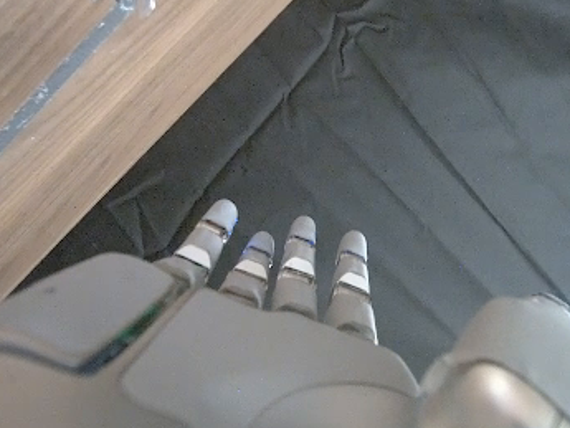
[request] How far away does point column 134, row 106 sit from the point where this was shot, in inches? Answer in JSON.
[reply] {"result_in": 15.5}
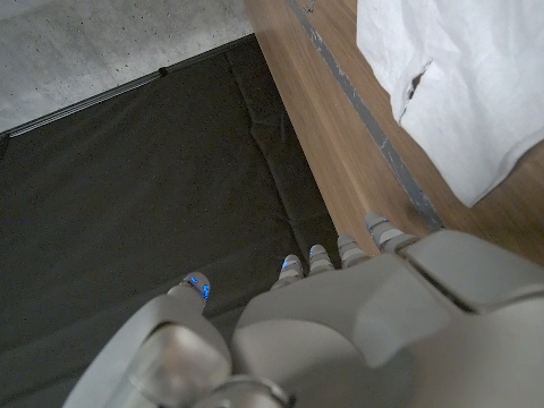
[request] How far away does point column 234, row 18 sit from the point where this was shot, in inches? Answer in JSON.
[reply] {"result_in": 33.7}
